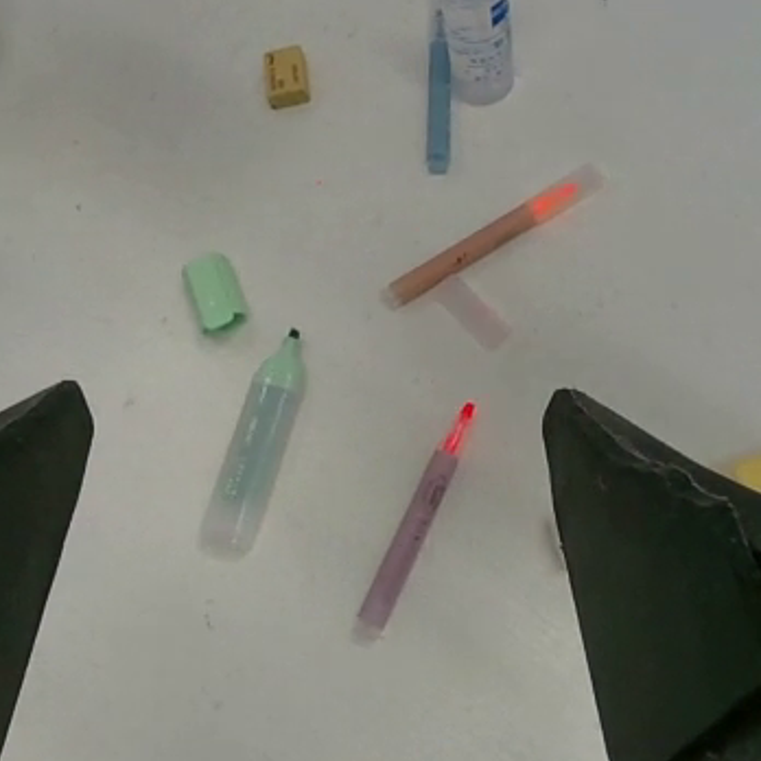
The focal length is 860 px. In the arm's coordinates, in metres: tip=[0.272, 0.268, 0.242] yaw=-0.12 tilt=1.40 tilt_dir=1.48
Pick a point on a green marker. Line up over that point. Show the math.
Green marker: at (278, 383)
Spot straight below the gripper: (444, 625)
Gap right in the image ≈ -0.069 m
Gap up in the image ≈ 0.105 m
Image right, in the arm's axes = (cos(yaw), sin(yaw)) = (cos(-0.12), sin(-0.12)) = (0.993, -0.120)
Image up, in the arm's axes = (-sin(yaw), cos(yaw)) = (0.120, 0.993)
Move = gap right × image right + gap up × image up = -0.069 × (0.993, -0.120) + 0.105 × (0.120, 0.993) = (-0.056, 0.113) m
Target = tip + move = (0.272, 0.268) + (-0.056, 0.113) = (0.216, 0.381) m
Length of the move = √((-0.056)² + 0.113²) = 0.126 m
Lined up already (within 0.02 m)? 0.126 ≥ 0.02, so no
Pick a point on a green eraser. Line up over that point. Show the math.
Green eraser: at (211, 281)
Spot straight below the gripper: (444, 625)
Gap right in the image ≈ -0.104 m
Gap up in the image ≈ 0.160 m
Image right, in the arm's axes = (cos(yaw), sin(yaw)) = (cos(-0.12), sin(-0.12)) = (0.993, -0.120)
Image up, in the arm's axes = (-sin(yaw), cos(yaw)) = (0.120, 0.993)
Move = gap right × image right + gap up × image up = -0.104 × (0.993, -0.120) + 0.160 × (0.120, 0.993) = (-0.084, 0.171) m
Target = tip + move = (0.272, 0.268) + (-0.084, 0.171) = (0.188, 0.439) m
Length of the move = √((-0.084)² + 0.171²) = 0.191 m
Lined up already (within 0.02 m)? 0.191 ≥ 0.02, so no
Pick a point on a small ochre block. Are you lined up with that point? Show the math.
Small ochre block: at (285, 66)
Spot straight below the gripper: (444, 625)
Gap right in the image ≈ -0.071 m
Gap up in the image ≈ 0.294 m
Image right, in the arm's axes = (cos(yaw), sin(yaw)) = (cos(-0.12), sin(-0.12)) = (0.993, -0.120)
Image up, in the arm's axes = (-sin(yaw), cos(yaw)) = (0.120, 0.993)
Move = gap right × image right + gap up × image up = -0.071 × (0.993, -0.120) + 0.294 × (0.120, 0.993) = (-0.035, 0.300) m
Target = tip + move = (0.272, 0.268) + (-0.035, 0.300) = (0.237, 0.568) m
Length of the move = √((-0.035)² + 0.300²) = 0.302 m
Lined up (within 0.02 m)? 0.302 ≥ 0.02, so no
